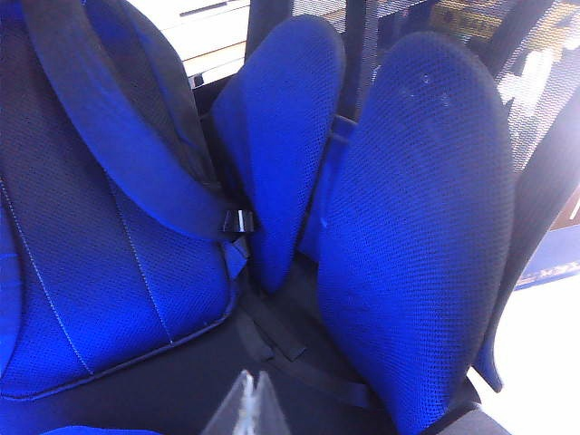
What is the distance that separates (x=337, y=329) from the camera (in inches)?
19.17

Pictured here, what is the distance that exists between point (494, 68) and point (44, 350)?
1.765ft

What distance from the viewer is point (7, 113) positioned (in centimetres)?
43.8

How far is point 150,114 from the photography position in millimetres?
460

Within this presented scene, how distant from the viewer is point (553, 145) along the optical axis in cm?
28.9

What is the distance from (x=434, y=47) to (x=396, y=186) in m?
0.11

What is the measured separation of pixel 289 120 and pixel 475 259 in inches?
8.90

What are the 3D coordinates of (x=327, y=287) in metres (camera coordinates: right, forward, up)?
(0.038, 0.481, -0.084)

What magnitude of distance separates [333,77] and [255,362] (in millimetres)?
356

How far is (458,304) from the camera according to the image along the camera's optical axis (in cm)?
30.5

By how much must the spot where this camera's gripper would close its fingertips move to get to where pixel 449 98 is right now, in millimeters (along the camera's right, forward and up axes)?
(112, 180, 116)

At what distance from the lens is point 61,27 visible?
385 millimetres

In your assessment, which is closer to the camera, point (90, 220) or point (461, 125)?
point (461, 125)

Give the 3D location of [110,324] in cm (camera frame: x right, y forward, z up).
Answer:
(-21.5, 48.2, -12.6)

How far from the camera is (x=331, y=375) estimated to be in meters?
0.50

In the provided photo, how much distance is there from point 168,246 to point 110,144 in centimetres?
13.9

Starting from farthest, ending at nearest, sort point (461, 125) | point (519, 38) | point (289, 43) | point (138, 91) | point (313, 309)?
point (313, 309)
point (138, 91)
point (289, 43)
point (519, 38)
point (461, 125)

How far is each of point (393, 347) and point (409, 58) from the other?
0.25 metres

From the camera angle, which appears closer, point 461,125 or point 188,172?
point 461,125

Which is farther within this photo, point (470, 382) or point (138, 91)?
point (138, 91)

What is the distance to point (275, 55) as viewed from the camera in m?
0.41

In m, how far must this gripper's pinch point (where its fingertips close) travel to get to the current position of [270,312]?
0.49

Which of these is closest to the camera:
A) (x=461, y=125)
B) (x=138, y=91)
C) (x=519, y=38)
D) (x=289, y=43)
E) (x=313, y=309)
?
(x=461, y=125)

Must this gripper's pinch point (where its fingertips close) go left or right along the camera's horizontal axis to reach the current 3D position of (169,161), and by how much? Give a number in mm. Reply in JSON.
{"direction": "left", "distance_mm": 119}

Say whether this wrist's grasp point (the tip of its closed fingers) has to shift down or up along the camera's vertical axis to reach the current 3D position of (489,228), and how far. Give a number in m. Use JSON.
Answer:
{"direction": "up", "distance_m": 0.029}

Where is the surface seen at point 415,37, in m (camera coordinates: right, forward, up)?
(0.083, 0.285, 0.123)

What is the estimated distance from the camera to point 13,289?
0.44 metres
